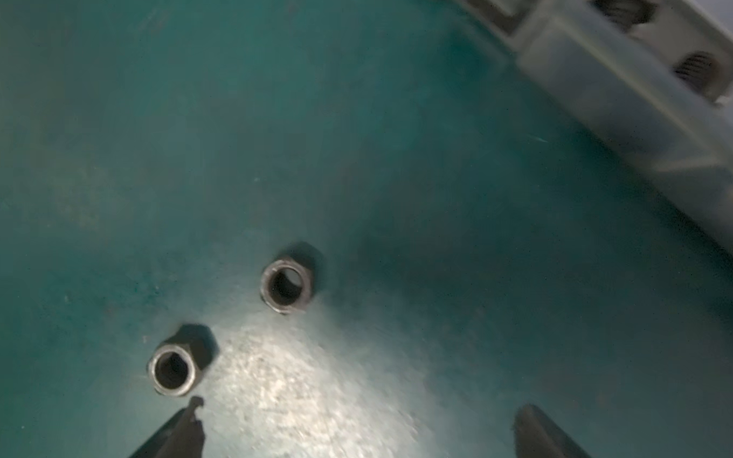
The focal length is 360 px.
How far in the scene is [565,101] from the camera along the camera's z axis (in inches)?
6.01

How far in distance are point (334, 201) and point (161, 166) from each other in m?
0.079

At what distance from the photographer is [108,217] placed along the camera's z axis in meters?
0.161

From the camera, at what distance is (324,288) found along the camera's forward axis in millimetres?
160

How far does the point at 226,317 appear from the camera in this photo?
0.527ft

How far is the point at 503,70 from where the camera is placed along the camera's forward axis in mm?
158

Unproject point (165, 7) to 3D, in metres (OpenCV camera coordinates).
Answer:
(-0.091, -0.094, 0.160)

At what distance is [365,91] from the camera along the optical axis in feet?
0.521

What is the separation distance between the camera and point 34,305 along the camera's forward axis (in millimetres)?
162

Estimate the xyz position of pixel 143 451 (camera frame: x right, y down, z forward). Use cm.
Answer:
(-4.5, 4.2, 7.3)

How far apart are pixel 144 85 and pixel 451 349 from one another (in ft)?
0.574

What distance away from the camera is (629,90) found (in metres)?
0.121

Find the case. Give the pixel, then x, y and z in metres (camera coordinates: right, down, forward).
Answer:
(662, 133), at (0.101, -0.031, 0.127)

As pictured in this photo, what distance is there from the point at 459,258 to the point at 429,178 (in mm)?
35

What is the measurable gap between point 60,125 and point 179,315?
0.320 feet
